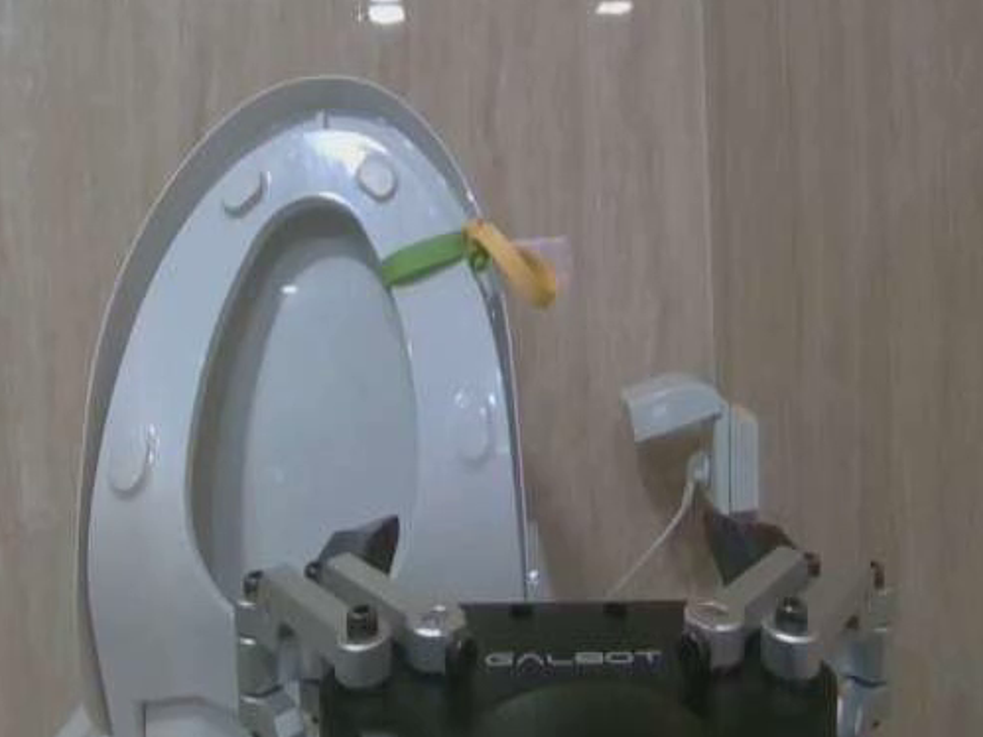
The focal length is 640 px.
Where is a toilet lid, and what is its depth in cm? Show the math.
Position in the image: (280, 402)
Edges: (86, 418), (510, 380)
Size in pixels = √((510 − 86)² + (418 − 380)²) = 426 px
True size ≈ 37.7 cm
Distance = focal length × true size ÷ size in pixels = 640 × 37.7 ÷ 426 = 56.6 cm
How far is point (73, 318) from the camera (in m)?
0.88
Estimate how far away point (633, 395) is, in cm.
85.5
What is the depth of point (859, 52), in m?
0.54
